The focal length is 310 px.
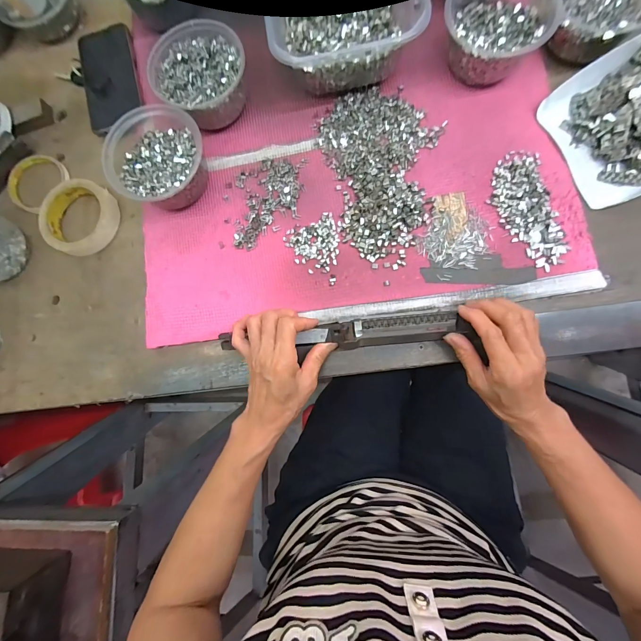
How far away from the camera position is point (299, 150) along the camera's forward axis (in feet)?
1.31

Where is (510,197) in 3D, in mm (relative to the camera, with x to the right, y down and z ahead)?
(218, -142, 358)

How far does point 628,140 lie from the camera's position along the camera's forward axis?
0.35m

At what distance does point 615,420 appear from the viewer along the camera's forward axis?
0.50m

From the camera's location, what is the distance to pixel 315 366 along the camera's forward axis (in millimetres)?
344

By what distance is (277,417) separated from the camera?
1.054 feet

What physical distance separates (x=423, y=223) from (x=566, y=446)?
278 millimetres

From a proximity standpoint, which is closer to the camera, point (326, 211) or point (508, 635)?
point (508, 635)

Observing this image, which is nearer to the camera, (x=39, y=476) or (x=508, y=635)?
(x=508, y=635)

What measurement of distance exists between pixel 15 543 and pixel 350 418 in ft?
1.57

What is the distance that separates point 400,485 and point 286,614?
0.826 ft

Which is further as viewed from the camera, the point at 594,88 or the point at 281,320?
the point at 594,88

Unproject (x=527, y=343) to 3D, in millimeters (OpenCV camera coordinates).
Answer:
(197, 22, 296)

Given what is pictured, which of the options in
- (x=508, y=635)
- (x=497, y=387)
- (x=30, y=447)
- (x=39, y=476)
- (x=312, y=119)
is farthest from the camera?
(x=30, y=447)

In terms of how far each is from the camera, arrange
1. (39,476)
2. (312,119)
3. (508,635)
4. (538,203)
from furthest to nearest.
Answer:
1. (39,476)
2. (312,119)
3. (538,203)
4. (508,635)

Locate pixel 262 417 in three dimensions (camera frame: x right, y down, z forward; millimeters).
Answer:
(-60, 101, 324)

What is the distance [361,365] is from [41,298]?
42.9 centimetres

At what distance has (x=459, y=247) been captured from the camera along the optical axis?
36.1cm

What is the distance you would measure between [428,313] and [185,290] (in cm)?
29.0

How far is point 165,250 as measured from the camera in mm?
398

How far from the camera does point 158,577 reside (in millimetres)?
306

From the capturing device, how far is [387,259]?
0.37m

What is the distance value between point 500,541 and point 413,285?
0.38m
